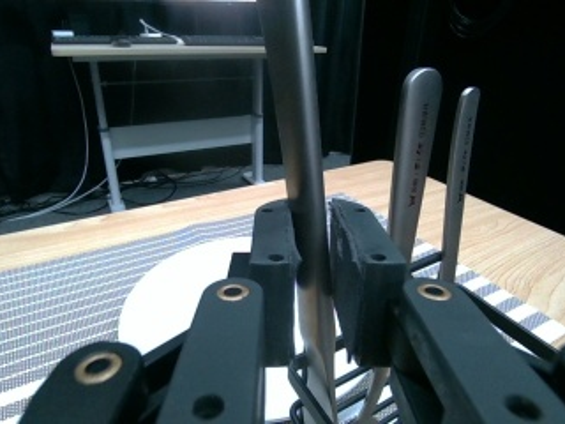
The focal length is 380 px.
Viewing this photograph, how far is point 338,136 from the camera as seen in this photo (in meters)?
2.568

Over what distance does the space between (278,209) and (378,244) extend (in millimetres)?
28

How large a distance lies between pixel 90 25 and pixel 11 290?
1.602 metres

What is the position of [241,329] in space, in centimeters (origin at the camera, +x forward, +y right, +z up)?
(6.1, -0.7, -1.9)

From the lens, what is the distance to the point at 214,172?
2199mm

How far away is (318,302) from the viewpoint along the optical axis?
9.3cm

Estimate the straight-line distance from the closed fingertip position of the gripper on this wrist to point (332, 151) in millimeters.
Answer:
2538

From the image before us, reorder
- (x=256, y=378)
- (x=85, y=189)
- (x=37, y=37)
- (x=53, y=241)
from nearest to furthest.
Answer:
(x=256, y=378)
(x=53, y=241)
(x=37, y=37)
(x=85, y=189)

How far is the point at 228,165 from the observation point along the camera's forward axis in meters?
2.269

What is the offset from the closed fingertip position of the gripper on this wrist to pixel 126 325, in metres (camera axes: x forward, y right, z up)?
(0.163, -0.121, -0.076)

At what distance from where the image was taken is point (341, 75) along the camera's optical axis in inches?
93.70

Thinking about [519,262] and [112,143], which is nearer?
[519,262]

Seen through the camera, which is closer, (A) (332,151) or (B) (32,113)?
(B) (32,113)

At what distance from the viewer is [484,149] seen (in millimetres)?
1330

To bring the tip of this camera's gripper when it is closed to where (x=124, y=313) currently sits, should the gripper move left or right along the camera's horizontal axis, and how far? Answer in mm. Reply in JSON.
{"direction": "left", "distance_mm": 126}

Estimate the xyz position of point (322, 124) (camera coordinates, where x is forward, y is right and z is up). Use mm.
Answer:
(2469, 253, 560)

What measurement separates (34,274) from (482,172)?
137.7cm

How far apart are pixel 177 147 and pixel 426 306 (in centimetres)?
185.1

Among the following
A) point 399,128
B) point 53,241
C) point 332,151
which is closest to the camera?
point 399,128

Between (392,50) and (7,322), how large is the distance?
1406 mm

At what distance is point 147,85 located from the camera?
5.848 feet

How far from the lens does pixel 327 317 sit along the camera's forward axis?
9.4 centimetres

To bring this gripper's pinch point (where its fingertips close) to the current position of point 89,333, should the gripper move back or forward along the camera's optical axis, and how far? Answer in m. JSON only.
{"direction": "forward", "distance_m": 0.179}

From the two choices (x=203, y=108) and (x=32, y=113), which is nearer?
(x=32, y=113)

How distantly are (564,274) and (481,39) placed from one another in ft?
3.765

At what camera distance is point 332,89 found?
7.840 ft

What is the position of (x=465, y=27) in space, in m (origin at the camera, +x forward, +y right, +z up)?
(1.313, 0.621, 0.628)
